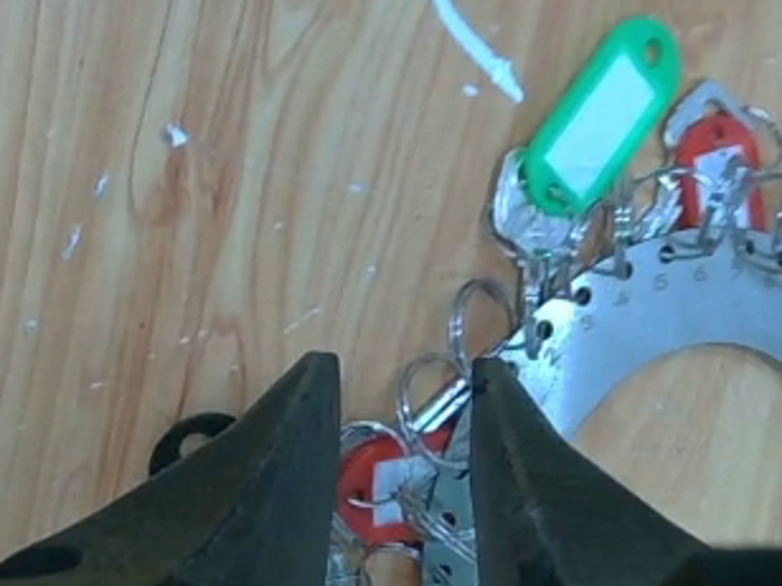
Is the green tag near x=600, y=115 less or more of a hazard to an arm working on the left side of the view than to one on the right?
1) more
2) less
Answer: 2
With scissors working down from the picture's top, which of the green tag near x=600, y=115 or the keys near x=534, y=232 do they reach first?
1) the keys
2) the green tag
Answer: 2
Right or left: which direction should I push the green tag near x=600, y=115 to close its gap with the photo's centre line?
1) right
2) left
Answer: 2
